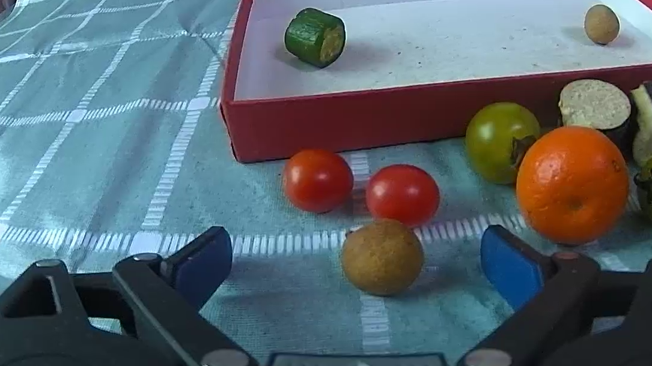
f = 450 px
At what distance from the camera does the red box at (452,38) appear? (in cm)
30.0cm

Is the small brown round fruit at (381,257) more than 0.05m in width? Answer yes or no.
No

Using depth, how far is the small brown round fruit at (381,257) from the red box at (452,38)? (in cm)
20.2cm

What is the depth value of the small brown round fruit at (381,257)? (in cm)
13.5cm

